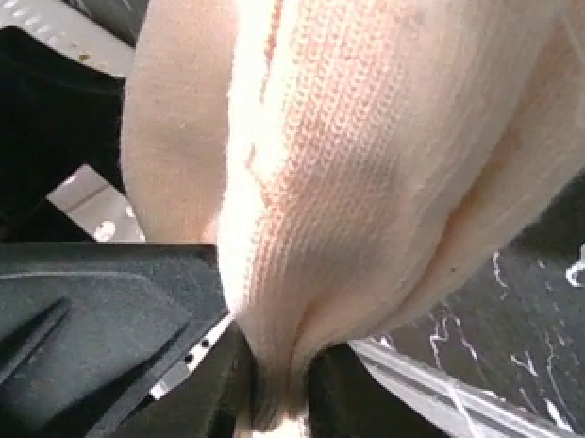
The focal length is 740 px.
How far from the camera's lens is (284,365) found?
0.411ft

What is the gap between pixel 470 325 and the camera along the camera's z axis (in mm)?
248

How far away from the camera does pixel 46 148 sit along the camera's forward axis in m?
0.233

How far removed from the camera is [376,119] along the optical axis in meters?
0.102

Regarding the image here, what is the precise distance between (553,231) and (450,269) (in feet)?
0.245

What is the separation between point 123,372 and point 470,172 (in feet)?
0.276

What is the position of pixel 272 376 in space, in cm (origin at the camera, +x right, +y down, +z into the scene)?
(-0.3, 2.7, 12.7)

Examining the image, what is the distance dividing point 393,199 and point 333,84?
0.060 ft

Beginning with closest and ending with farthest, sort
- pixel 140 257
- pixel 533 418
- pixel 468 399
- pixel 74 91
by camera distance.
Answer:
1. pixel 140 257
2. pixel 74 91
3. pixel 533 418
4. pixel 468 399

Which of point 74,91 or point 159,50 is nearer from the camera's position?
point 159,50

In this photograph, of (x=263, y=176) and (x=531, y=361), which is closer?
(x=263, y=176)

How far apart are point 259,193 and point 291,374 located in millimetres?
34

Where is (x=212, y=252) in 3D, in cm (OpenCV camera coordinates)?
(-1.5, 0.6, 13.7)

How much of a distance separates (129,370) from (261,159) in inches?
2.48

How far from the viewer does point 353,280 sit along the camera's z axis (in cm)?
11.5

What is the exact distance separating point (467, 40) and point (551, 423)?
0.187m

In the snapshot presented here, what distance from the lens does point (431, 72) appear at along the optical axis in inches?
3.80

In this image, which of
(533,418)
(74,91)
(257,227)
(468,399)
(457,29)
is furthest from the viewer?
(468,399)

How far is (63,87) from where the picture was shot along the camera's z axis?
22.9 centimetres

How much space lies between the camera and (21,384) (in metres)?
0.158

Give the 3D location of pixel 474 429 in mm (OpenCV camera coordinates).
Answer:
(75, 87, 304)

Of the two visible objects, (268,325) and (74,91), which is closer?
(268,325)

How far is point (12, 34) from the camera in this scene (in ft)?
0.795
